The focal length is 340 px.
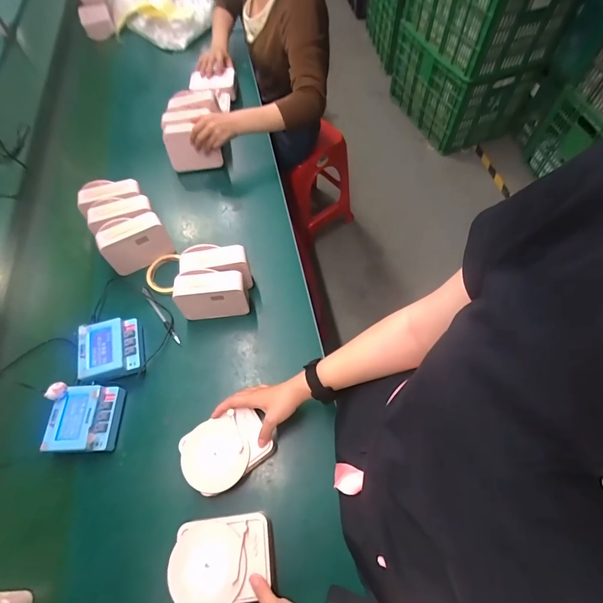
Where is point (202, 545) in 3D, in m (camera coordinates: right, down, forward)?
(-0.136, 0.338, 0.471)

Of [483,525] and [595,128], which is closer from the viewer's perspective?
[483,525]

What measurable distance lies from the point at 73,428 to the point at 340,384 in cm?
44.0

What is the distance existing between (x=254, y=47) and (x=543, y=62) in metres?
1.487

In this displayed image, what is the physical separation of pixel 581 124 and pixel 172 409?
1927mm

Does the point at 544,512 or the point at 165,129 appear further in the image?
the point at 165,129

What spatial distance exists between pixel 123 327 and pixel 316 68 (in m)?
0.743

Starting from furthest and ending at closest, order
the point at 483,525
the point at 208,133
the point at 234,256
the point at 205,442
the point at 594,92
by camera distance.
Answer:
the point at 594,92 > the point at 208,133 > the point at 234,256 > the point at 205,442 > the point at 483,525

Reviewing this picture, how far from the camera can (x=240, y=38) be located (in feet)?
3.750

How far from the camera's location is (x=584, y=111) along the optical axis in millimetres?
1442

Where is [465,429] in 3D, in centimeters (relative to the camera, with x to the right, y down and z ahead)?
(10.8, 8.4, 22.3)

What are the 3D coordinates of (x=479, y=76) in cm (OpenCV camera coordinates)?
(82.2, -103.9, 157.2)

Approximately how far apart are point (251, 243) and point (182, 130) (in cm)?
32.2

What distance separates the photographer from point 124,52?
1.234m

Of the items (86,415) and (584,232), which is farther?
(86,415)

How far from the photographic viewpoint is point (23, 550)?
514mm

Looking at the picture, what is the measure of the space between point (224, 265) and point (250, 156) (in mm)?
405

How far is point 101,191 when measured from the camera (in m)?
0.711

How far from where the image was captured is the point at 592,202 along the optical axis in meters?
0.204

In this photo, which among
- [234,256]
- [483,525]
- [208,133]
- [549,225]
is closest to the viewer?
[483,525]

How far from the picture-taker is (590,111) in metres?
1.420

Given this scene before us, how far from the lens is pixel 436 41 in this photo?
5.777 feet

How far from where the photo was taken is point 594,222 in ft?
0.666
